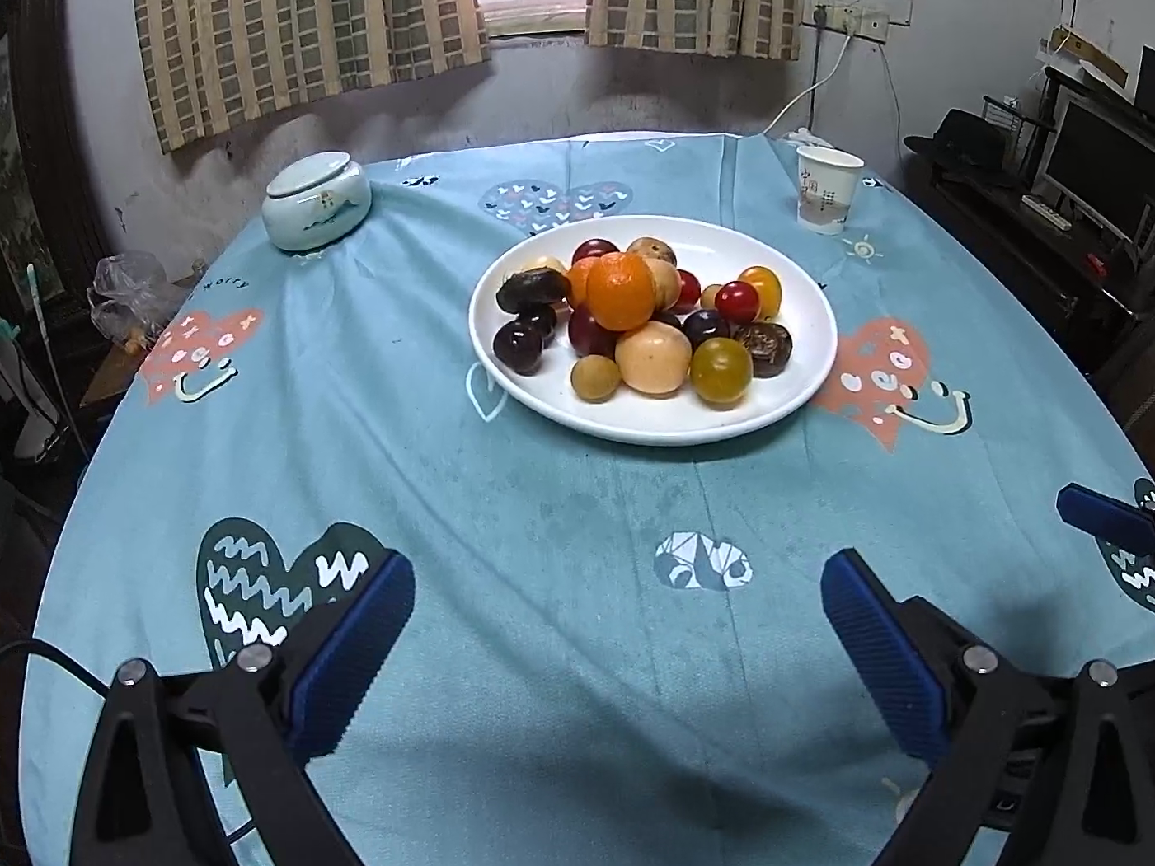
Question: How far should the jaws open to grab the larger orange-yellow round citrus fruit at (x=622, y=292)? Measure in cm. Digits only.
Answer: 4.0

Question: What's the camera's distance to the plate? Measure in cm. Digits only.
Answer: 41.9

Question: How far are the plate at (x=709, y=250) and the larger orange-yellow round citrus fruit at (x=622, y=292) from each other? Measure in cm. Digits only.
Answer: 17.3

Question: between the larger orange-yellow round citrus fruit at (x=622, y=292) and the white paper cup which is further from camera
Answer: white paper cup

